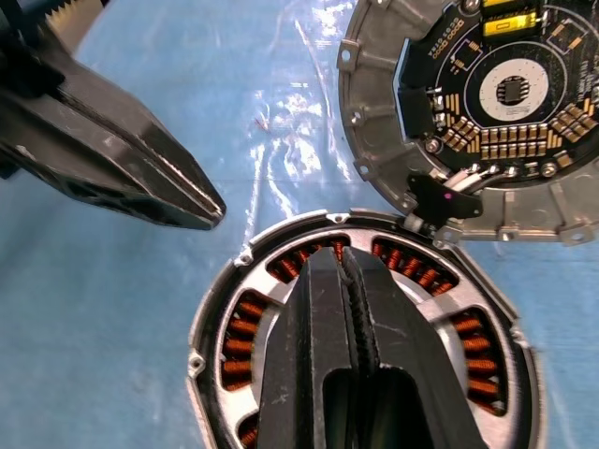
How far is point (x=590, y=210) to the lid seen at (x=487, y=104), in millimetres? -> 41 mm
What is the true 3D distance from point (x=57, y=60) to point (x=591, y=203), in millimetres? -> 152 mm
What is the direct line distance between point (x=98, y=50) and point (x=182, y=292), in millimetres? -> 188 mm
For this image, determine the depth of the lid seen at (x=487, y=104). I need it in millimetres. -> 100 mm
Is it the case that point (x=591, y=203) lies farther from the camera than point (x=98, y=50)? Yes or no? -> No
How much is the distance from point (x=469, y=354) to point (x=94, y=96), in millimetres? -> 129 mm
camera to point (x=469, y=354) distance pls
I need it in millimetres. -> 107 mm
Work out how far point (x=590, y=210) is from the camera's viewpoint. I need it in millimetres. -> 100 mm
